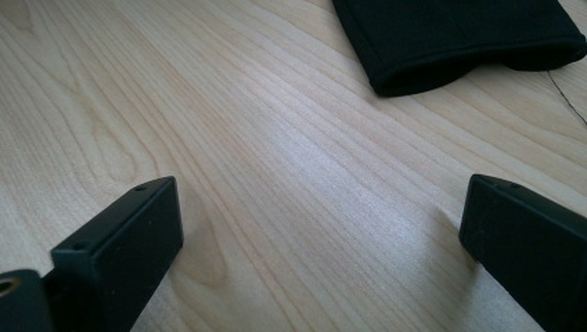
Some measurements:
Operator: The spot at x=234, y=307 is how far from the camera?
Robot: I'd estimate 8.8 cm.
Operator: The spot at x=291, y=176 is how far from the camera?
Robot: I'd estimate 10.8 cm.
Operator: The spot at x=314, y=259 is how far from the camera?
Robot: I'd estimate 9.5 cm.
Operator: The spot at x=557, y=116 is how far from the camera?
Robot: I'd estimate 11.9 cm.
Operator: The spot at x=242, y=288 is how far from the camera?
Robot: I'd estimate 9.1 cm.
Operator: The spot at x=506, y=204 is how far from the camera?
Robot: I'd estimate 7.2 cm.
